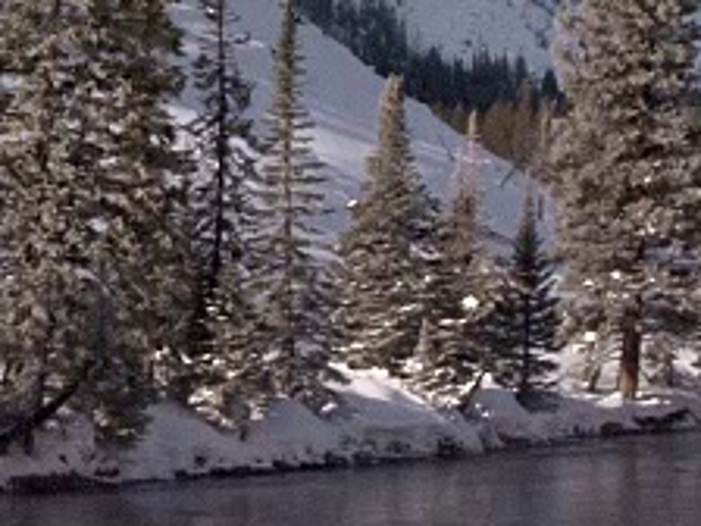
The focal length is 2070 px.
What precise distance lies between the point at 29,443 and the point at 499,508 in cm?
1295

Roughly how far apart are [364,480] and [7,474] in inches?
375

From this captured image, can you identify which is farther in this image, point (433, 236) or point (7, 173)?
point (433, 236)

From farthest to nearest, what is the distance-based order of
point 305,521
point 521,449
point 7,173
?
point 521,449
point 7,173
point 305,521

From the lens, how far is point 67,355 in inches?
2055

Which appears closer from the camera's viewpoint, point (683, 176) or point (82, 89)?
point (82, 89)

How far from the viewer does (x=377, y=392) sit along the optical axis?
6482cm

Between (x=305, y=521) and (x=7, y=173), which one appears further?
(x=7, y=173)

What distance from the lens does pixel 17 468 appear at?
52452 mm

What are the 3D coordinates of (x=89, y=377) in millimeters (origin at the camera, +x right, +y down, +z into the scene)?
(-6663, 2913, 52697)

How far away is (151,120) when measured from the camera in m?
58.1

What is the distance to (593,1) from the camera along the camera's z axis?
77.2 m

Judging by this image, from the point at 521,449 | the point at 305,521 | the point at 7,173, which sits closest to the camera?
the point at 305,521

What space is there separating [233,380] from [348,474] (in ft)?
13.7

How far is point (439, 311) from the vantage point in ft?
209

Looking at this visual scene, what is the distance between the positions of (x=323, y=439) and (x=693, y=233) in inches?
781

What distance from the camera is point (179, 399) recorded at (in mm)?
59151

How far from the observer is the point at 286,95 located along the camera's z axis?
6811 centimetres

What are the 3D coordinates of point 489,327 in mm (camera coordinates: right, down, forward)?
(4327, 2020, 65800)

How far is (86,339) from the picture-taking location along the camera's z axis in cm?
5220

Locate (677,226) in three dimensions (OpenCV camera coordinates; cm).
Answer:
(1121, -121, 7345)

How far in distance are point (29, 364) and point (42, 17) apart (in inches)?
384

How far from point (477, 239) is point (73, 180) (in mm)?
22376
